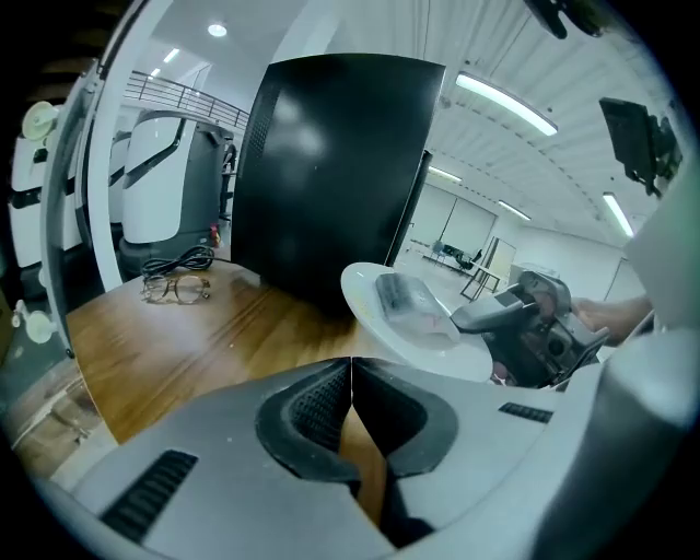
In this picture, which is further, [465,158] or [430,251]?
[430,251]

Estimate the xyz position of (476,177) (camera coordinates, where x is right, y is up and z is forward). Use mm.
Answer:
(3215, 2562, 3176)

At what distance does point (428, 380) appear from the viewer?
70 mm

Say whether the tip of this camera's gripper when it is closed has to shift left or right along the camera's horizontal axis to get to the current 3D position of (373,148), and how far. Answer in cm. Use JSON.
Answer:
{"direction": "right", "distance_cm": 3.0}

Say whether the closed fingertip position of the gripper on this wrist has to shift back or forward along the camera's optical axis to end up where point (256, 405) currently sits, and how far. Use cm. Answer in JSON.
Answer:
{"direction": "back", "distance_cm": 5.9}

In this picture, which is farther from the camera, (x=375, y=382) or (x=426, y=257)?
(x=426, y=257)

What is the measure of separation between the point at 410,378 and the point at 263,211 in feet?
1.19

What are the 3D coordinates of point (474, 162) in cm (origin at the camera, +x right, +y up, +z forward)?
(283.8, 265.0, 275.1)

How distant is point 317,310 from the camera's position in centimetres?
35.6

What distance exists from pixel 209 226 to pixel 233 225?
3.616 feet

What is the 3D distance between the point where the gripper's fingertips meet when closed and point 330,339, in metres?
0.20

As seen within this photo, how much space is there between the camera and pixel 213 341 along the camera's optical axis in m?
0.21

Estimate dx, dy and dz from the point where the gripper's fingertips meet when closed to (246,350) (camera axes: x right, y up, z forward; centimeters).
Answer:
(-16.6, -5.7, 10.9)

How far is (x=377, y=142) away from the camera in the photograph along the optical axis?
0.690 ft

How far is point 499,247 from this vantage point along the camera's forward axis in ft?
12.42

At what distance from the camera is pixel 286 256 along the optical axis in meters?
0.32

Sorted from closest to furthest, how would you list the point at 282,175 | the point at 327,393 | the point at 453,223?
the point at 327,393 < the point at 282,175 < the point at 453,223

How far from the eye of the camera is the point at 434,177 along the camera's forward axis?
3.82 meters

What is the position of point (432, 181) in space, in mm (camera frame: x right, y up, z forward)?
(2294, 2696, 3876)

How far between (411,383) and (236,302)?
346 millimetres

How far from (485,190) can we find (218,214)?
5.57 m

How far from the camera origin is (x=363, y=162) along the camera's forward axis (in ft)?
0.74

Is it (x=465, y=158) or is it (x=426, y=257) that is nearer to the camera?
(x=465, y=158)

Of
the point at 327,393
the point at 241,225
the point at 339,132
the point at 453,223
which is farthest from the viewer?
the point at 453,223

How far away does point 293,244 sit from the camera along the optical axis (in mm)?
310

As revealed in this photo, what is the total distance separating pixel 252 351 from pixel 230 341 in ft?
0.13

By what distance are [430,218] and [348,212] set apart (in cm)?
488.4
